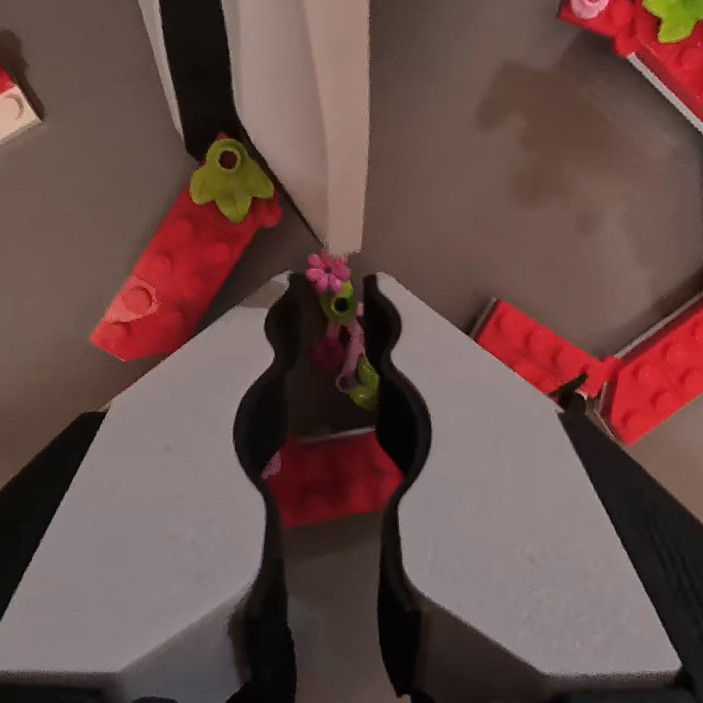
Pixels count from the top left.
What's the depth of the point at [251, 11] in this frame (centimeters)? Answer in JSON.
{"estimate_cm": 9.2}

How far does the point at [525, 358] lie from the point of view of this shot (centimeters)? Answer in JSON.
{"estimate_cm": 16.0}

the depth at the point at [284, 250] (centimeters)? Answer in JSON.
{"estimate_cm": 16.1}

